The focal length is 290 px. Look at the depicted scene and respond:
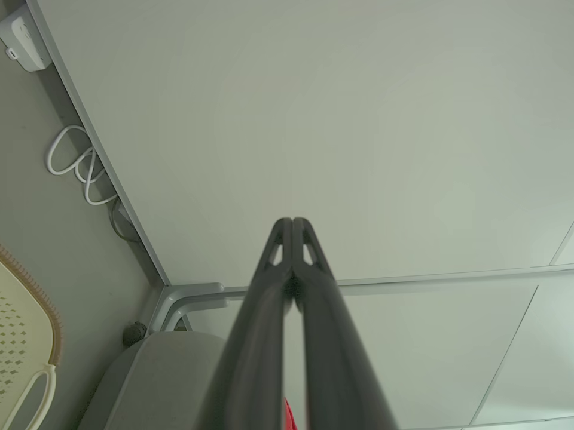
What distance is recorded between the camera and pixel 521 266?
2.723 ft

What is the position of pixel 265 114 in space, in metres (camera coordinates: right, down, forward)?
(-0.044, -0.205, 0.590)

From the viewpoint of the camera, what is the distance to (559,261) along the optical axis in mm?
801

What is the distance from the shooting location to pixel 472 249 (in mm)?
793

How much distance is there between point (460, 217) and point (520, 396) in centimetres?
114.2

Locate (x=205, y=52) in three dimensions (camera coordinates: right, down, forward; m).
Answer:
(-0.148, -0.298, 0.525)

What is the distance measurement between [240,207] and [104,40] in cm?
42.4

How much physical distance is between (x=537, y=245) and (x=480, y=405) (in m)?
0.978

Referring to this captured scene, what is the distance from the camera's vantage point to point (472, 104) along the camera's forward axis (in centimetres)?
56.2

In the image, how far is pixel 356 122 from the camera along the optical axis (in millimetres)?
594

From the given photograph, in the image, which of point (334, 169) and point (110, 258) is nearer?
point (334, 169)

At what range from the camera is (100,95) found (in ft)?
1.891

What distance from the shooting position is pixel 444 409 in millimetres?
1346

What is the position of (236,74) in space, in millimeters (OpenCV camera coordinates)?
(-95, -267, 545)

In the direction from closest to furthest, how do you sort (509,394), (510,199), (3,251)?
(3,251) < (510,199) < (509,394)

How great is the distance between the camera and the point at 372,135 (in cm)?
60.9

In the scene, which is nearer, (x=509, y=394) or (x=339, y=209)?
(x=339, y=209)

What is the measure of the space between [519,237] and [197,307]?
98.2 cm

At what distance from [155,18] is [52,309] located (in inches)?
19.26

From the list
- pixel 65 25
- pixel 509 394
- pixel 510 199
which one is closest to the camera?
pixel 65 25

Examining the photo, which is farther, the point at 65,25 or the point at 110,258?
the point at 110,258

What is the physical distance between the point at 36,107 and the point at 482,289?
120.9 cm

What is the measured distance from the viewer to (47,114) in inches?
23.46
